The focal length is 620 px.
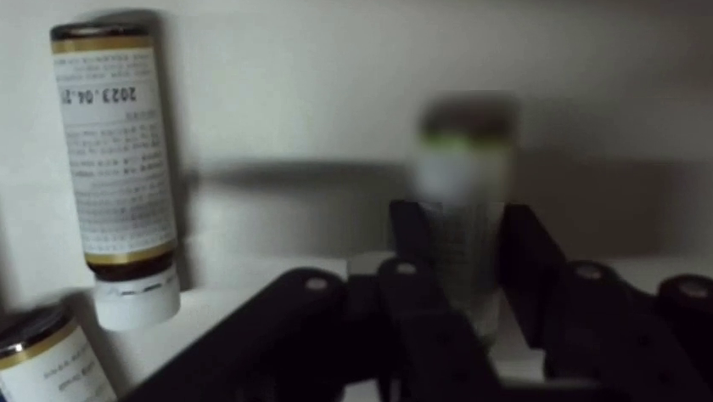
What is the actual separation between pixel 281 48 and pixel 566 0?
3.12 inches

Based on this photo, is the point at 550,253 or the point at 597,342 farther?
the point at 550,253

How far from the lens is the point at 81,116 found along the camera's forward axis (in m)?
0.149

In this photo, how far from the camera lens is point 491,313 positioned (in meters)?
0.165

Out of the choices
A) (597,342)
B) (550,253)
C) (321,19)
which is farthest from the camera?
(321,19)

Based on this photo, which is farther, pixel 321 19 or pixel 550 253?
pixel 321 19

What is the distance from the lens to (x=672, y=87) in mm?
177

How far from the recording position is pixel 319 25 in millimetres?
167

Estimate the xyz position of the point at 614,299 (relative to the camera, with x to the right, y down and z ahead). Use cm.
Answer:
(4.8, 1.8, 11.8)

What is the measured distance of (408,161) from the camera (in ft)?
0.583

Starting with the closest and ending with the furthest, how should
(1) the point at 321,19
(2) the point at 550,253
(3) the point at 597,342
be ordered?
(3) the point at 597,342
(2) the point at 550,253
(1) the point at 321,19

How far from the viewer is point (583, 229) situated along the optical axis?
0.186 m

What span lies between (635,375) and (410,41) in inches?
4.21

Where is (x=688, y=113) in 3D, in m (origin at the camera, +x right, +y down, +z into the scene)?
(0.095, -0.025, 0.179)

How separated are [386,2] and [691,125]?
95mm

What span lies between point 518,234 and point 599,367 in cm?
5.6

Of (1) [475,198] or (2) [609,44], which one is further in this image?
(2) [609,44]

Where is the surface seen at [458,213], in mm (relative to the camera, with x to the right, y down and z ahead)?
(25, 3, 153)

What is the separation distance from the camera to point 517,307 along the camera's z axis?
0.155 m

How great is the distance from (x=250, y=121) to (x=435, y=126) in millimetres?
52

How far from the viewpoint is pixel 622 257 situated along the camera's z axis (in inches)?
7.43

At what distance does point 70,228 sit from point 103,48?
0.058 meters

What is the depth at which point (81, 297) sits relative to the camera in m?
0.182
